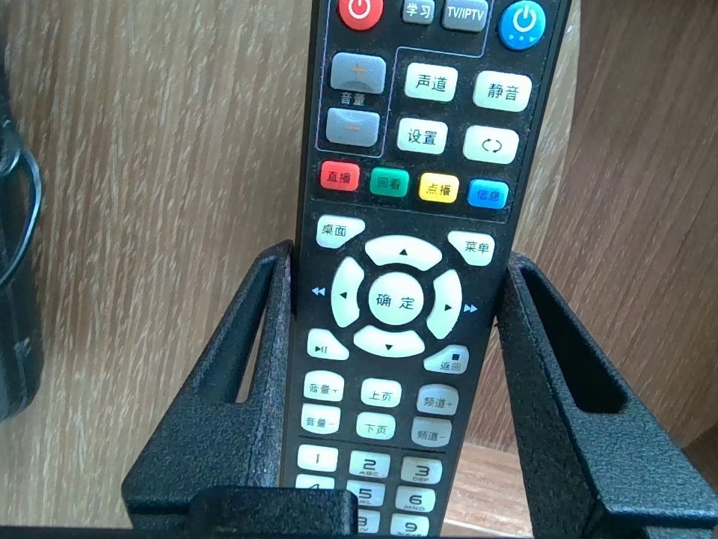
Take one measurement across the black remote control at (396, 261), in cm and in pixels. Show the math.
Real size ≈ 4.6 cm
Opposite edges: (294, 254), (505, 269)
Size in the image = √((505 − 294)² + (269 − 254)²) = 212 px
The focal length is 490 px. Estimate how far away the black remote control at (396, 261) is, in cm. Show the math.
Distance from the camera = focal length × real size / size in the image = 490 × 4.6 / 212 = 10.6 cm
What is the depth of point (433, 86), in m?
0.095
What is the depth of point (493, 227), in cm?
10.3
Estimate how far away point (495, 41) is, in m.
0.092
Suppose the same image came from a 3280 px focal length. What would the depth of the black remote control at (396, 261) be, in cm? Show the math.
Distance from the camera = focal length × real size / size in the image = 3280 × 4.6 / 212 = 71.2 cm
